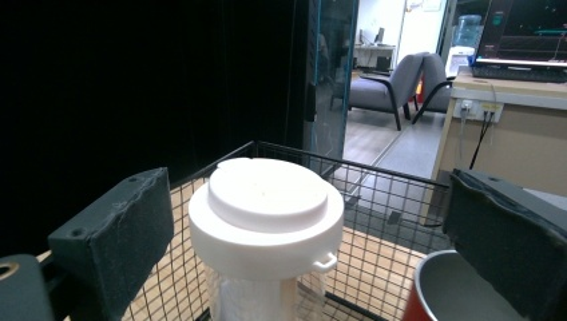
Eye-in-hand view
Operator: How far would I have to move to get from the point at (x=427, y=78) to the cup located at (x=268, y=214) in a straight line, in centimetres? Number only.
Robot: 357.8
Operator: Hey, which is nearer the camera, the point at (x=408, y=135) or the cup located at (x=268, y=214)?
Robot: cup located at (x=268, y=214)
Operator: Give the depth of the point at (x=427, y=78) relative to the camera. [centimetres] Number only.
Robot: 319.3
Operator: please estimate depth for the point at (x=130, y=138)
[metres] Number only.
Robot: 1.148
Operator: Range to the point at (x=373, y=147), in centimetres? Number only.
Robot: 254.5
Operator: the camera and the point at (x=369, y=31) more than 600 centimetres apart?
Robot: No
